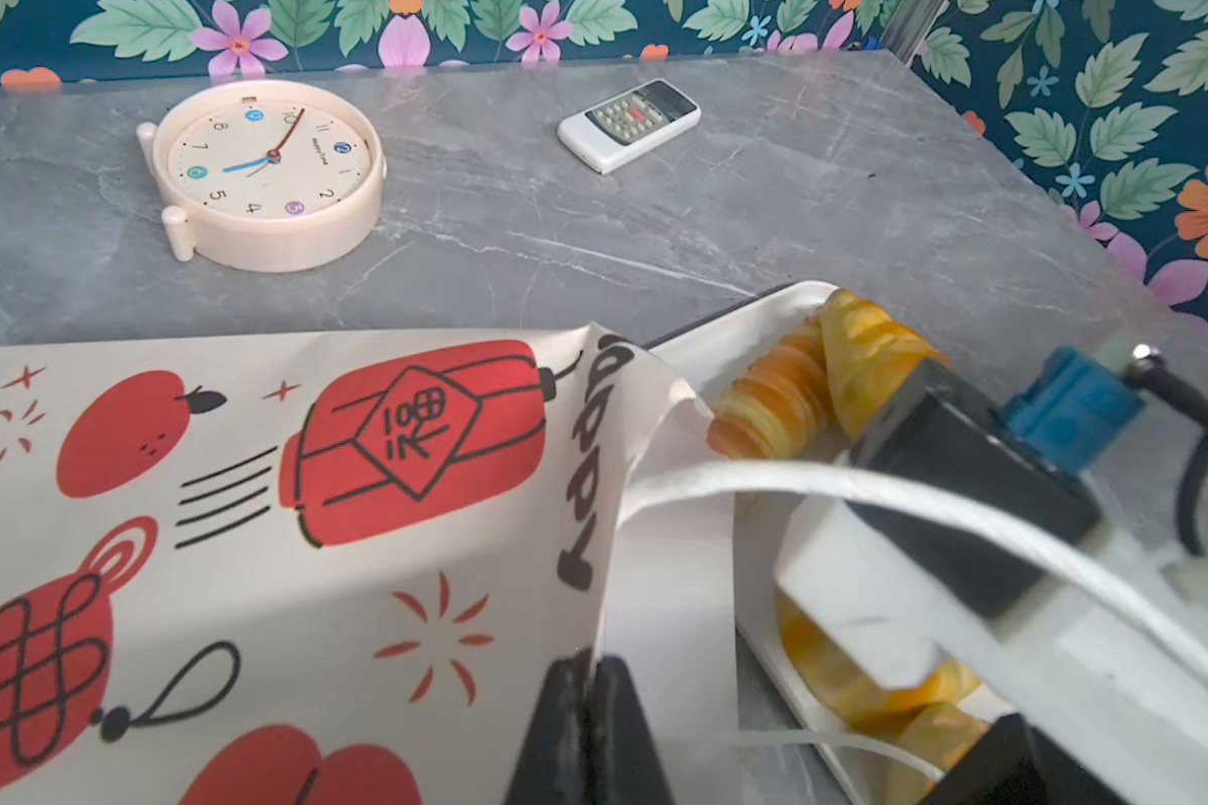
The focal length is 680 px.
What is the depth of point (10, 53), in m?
0.442
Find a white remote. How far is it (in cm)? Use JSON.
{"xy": [641, 119], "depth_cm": 54.7}
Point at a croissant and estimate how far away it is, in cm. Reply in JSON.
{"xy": [769, 415], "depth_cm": 36.7}
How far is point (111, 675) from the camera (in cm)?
17.3
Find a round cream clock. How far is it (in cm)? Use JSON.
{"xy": [269, 165], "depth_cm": 40.0}
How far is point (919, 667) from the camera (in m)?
0.114
